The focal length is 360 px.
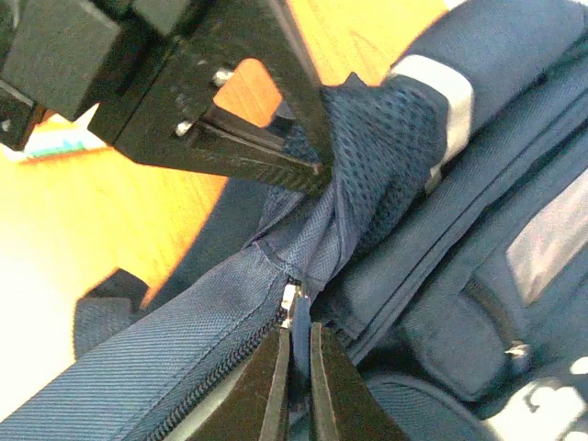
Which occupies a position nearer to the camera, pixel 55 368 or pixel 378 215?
pixel 378 215

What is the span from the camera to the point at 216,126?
132 mm

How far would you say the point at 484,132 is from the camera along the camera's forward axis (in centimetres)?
14.7

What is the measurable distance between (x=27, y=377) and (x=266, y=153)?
0.27 metres

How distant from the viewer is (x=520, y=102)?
0.15 m

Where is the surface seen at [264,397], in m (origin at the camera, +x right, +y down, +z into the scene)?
(-0.005, 0.030, 0.061)

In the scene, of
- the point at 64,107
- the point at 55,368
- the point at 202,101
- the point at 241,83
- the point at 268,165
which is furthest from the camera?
the point at 241,83

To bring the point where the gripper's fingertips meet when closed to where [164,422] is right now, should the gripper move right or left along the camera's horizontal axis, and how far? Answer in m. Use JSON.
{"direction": "left", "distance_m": 0.041}

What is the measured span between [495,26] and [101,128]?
14.3 cm

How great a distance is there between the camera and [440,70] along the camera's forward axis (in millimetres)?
126

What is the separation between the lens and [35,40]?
0.236 feet

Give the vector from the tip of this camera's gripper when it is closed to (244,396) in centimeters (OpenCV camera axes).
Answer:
(-0.9, -0.4, -3.5)

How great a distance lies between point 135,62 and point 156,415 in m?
0.10

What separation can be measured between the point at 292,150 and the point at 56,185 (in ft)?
0.94

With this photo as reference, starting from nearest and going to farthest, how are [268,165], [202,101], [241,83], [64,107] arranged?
[64,107], [202,101], [268,165], [241,83]

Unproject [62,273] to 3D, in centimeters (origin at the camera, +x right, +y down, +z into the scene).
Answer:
(-19.4, 4.5, 29.7)

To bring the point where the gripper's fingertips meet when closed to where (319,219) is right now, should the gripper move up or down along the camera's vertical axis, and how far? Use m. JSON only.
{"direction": "up", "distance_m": 0.034}

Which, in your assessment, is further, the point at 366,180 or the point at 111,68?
the point at 366,180

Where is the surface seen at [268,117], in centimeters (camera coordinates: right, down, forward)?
(-2.9, -11.6, 40.6)

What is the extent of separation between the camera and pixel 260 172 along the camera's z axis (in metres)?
0.13

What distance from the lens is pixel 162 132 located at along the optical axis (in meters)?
0.11

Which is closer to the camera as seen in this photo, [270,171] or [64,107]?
[64,107]

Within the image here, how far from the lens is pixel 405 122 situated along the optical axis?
0.12 m

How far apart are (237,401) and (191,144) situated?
8.5 cm

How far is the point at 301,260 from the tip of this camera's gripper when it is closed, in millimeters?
35

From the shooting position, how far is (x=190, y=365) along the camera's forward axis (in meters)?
0.11
